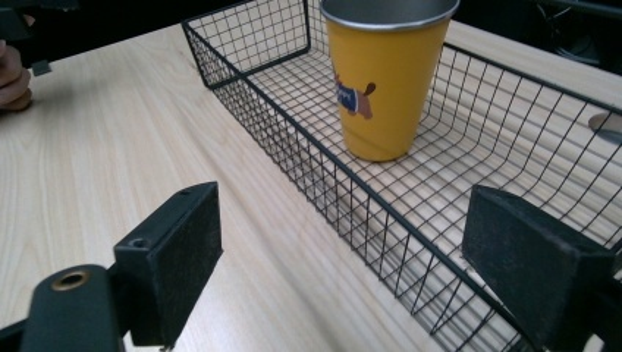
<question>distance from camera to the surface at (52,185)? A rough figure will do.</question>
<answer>283mm</answer>
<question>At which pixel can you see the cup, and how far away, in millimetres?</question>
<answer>(385,81), 198mm</answer>
